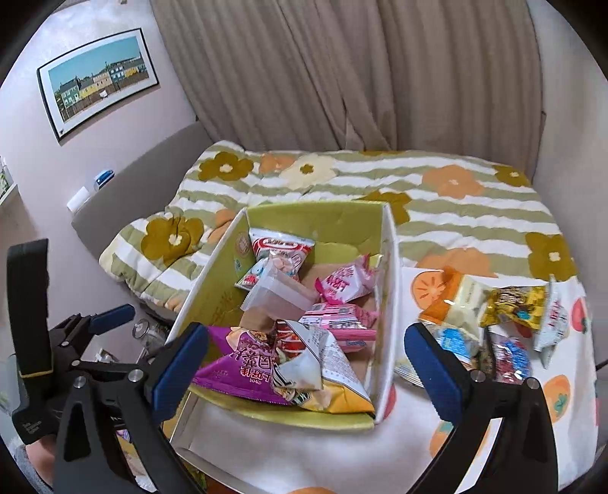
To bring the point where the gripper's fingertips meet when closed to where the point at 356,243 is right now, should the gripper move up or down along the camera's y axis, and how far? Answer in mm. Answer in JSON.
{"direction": "up", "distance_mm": 63}

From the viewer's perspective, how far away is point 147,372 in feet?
0.218

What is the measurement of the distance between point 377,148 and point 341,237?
96.4 cm

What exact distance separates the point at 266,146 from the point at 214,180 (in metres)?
0.520

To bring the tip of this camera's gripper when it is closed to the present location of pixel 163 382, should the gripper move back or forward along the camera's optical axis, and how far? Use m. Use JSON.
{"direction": "back", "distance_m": 0.065}

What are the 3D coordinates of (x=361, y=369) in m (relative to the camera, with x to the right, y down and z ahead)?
(0.076, 0.144, 0.276)

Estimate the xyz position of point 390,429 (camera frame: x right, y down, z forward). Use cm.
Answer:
(10.4, 20.7, 21.4)

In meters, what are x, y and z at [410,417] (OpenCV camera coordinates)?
(0.131, 0.194, 0.217)

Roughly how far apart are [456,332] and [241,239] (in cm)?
34.2

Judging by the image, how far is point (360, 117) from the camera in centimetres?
100.1

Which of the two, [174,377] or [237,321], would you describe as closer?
[174,377]

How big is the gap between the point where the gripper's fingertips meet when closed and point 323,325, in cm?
13.7

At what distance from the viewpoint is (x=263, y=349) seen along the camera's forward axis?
24.8 centimetres

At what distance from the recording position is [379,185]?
2.800ft

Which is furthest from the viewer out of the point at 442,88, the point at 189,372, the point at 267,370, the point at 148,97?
the point at 148,97

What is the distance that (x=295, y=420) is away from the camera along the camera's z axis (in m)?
0.162

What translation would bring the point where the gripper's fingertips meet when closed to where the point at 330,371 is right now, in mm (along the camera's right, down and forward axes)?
(21, 57, 49)

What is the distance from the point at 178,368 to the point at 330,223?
329mm

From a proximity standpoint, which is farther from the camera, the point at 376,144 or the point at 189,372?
the point at 376,144

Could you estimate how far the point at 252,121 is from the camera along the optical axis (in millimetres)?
1239

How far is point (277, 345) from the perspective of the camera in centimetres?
17.9

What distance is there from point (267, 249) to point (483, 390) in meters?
0.342

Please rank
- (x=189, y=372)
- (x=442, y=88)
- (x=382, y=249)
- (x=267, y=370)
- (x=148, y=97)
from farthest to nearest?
(x=148, y=97) → (x=442, y=88) → (x=382, y=249) → (x=267, y=370) → (x=189, y=372)

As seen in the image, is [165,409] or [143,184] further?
[143,184]

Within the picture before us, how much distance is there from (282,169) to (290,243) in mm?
836

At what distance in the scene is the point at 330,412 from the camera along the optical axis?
166 mm

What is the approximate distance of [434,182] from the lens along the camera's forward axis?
2.599ft
